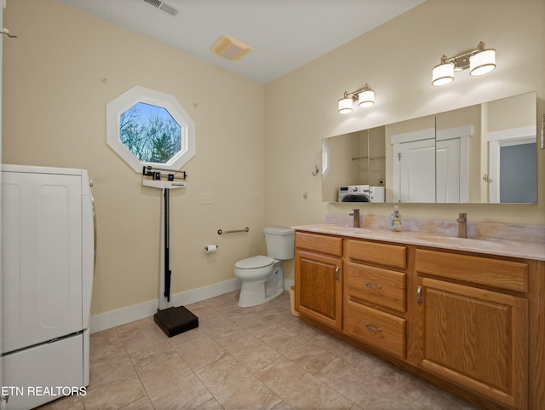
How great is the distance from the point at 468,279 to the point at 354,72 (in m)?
2.09

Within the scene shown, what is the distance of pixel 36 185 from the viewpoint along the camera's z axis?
4.45 feet

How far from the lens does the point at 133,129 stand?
2.51m

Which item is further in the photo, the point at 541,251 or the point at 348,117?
the point at 348,117

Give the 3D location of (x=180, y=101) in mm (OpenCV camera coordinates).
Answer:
(-1013, -1139, 2721)

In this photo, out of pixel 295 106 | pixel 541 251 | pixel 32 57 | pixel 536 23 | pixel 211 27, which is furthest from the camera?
pixel 295 106

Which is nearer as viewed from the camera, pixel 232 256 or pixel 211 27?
pixel 211 27

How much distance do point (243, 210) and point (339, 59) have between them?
2.06m

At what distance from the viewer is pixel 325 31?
238 cm

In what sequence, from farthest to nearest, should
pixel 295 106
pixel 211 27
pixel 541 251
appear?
pixel 295 106 → pixel 211 27 → pixel 541 251

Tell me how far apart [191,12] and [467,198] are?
8.78 ft

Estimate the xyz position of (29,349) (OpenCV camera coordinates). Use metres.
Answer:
(-1.32, 0.79, 1.35)

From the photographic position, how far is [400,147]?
2.15m

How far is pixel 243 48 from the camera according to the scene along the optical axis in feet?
8.45

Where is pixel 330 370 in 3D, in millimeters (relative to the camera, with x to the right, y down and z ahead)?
(396, 1122, 1686)

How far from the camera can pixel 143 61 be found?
2.46m

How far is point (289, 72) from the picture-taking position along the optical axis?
312 cm

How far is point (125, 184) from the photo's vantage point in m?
2.35

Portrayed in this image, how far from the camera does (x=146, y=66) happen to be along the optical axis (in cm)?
248

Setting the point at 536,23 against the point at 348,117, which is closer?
the point at 536,23

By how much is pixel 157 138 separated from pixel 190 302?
6.00ft

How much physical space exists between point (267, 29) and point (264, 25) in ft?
0.18

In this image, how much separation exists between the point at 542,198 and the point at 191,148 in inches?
115
